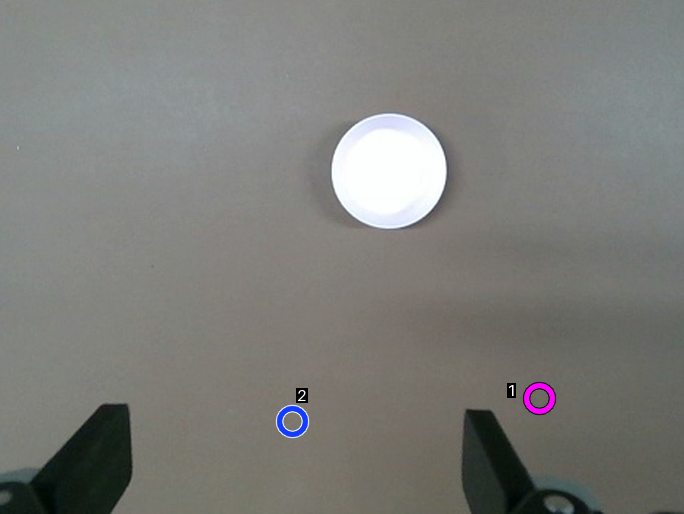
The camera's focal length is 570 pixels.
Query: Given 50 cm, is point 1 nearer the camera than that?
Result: no
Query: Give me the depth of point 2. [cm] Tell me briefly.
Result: In camera coordinates, point 2 has a depth of 68.4 cm.
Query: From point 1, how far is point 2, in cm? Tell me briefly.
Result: Between point 1 and point 2, the distance is 29.2 cm.
